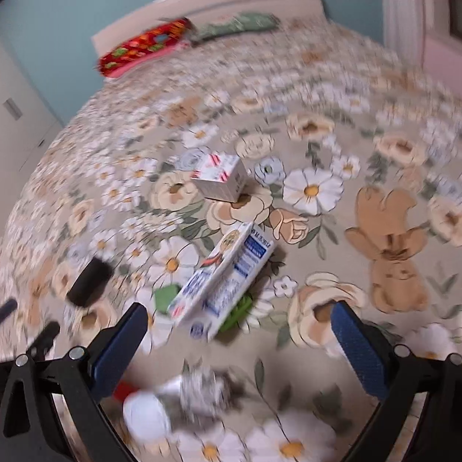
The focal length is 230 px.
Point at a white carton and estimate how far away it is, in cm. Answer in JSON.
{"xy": [219, 177], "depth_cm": 26.3}
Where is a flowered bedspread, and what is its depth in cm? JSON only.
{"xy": [394, 206], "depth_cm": 22.9}
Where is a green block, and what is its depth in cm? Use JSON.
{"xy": [164, 296], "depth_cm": 23.3}
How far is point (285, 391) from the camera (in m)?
0.172
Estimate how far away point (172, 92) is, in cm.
60.1
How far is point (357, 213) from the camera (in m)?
0.242
